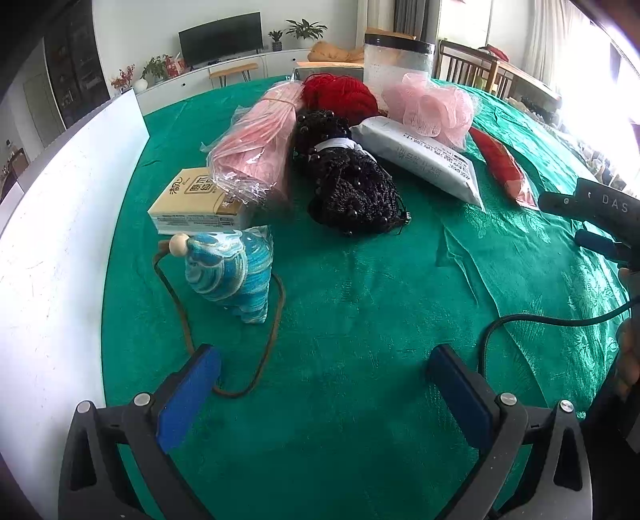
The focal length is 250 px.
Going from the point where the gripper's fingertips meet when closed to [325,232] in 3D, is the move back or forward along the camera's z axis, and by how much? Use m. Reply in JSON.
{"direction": "forward", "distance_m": 0.020}

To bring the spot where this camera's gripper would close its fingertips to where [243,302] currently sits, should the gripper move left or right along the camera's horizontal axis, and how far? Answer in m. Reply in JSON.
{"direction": "left", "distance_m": 0.036}

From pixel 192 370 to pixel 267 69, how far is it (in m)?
2.832

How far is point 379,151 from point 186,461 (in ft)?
0.731

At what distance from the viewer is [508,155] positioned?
17.0 cm

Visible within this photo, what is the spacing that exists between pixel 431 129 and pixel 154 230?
0.243 meters

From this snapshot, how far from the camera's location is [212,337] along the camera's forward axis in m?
0.114

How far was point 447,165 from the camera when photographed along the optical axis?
6.14 inches

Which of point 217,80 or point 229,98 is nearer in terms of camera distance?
point 229,98

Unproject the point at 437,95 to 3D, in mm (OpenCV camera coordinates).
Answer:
(100, -159, 158)

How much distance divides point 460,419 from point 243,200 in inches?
5.75

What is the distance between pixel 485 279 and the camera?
0.131 metres

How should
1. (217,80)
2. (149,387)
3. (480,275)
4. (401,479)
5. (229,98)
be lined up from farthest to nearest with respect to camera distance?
1. (217,80)
2. (229,98)
3. (480,275)
4. (149,387)
5. (401,479)

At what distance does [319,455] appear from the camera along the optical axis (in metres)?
0.084

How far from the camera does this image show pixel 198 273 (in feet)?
0.305

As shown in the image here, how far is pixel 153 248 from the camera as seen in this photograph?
0.147 m

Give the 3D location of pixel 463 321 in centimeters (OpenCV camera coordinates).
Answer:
(7.6, 2.6, 11.7)

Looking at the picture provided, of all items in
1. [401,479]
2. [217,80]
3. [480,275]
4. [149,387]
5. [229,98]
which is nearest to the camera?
[401,479]

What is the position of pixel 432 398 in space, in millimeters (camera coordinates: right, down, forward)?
(51, 58, 97)

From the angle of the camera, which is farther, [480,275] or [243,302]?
[480,275]

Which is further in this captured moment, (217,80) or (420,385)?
(217,80)

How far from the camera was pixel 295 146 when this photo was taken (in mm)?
151

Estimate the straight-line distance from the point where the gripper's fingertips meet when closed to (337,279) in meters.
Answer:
0.033

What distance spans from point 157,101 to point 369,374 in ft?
10.019

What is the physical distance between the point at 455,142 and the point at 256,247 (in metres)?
0.205

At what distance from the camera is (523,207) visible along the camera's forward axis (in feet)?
0.566

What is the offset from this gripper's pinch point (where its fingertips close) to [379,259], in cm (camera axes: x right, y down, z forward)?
(3.2, -4.4, 0.9)
